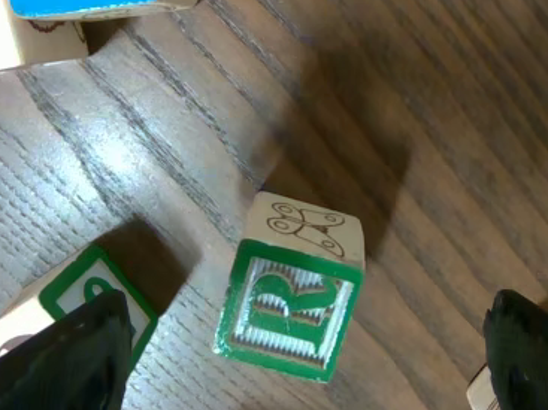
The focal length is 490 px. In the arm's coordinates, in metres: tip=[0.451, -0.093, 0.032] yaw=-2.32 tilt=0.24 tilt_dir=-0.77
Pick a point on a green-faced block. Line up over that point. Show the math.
Green-faced block: pixel (297, 264)
Where the gripper would land: (299, 295)
Offset right in the picture ≈ 0.000 m
Offset up in the picture ≈ 0.008 m
Picture right, in the arm's axes = (cos(yaw), sin(yaw)) = (cos(-2.32), sin(-2.32)) = (-0.681, -0.732)
Picture up, in the arm's axes = (-sin(yaw), cos(yaw)) = (0.732, -0.681)
Move = offset right × picture right + offset up × picture up = 0.000 × (-0.681, -0.732) + 0.008 × (0.732, -0.681) = (0.006, -0.005) m
Goal = tip + move = (0.451, -0.093) + (0.006, -0.005) = (0.457, -0.098) m
Distance to move = √(0.006² + (-0.005)²) = 0.008 m
Lined up before the move (within 0.02 m)? 0.008 < 0.02, so yes
